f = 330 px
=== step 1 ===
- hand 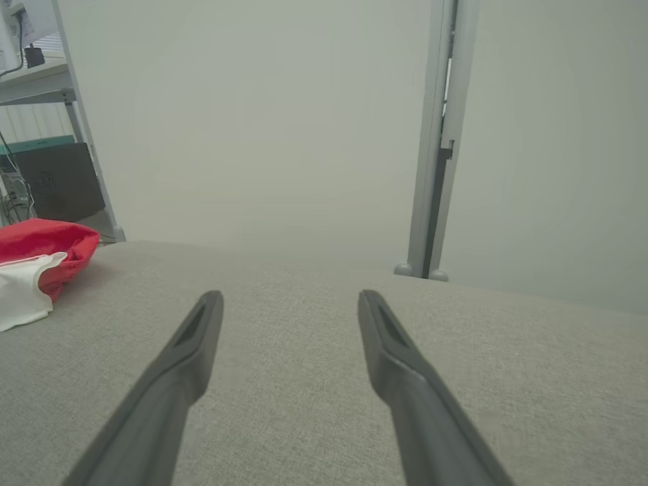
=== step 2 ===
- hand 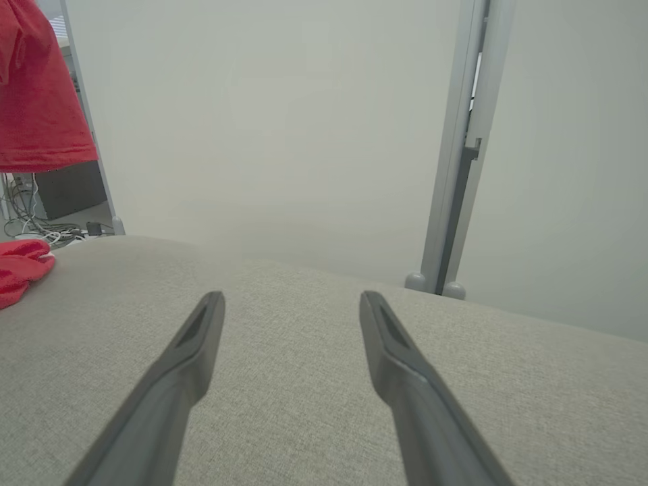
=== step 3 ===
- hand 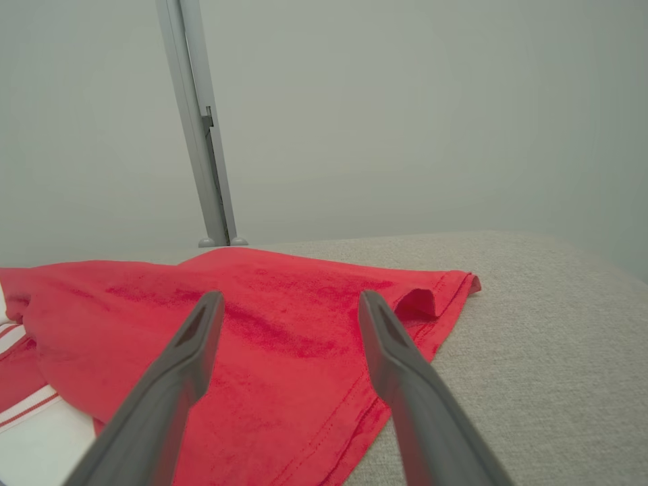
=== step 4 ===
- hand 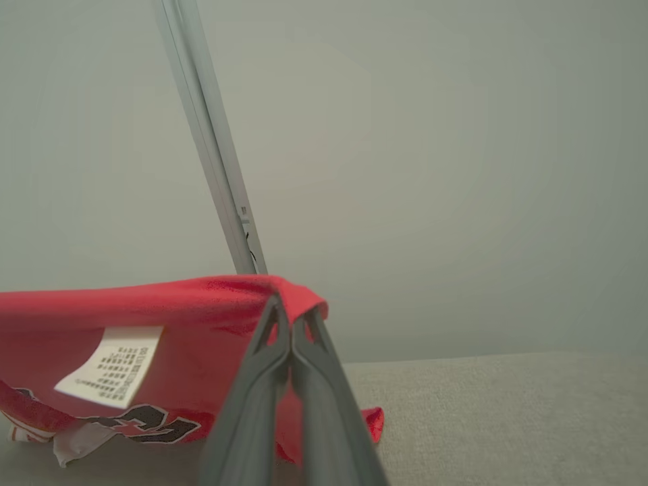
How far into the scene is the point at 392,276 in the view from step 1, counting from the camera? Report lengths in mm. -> I'd estimate 442 millimeters.
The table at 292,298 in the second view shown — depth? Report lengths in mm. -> 347 millimeters or so.
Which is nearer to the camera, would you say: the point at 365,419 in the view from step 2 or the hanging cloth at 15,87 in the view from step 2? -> The point at 365,419 in the view from step 2, by the look of it.
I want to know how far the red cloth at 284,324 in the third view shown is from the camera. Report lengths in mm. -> I'd say 230 millimeters.
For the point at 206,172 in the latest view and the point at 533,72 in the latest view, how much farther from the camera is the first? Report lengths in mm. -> 113 millimeters, approximately.
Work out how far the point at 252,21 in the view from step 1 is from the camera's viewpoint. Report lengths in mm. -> 701 millimeters or so.
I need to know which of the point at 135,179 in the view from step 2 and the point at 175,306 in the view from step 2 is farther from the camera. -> Probably the point at 135,179 in the view from step 2.
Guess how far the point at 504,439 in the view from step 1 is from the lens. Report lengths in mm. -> Depth: 209 millimeters.
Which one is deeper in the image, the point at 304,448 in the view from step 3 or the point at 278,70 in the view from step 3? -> My answer is the point at 278,70 in the view from step 3.
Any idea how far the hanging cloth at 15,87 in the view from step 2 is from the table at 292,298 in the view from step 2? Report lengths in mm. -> It's about 347 millimeters.
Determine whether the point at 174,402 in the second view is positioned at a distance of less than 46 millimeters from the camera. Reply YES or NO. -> NO
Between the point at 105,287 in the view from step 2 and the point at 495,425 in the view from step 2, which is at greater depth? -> Farther: the point at 105,287 in the view from step 2
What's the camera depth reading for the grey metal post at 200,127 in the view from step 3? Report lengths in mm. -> Somewhere near 630 millimeters.
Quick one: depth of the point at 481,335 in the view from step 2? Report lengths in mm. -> The depth is 305 millimeters.
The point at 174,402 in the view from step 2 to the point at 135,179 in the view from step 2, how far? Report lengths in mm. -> I get 1027 millimeters.
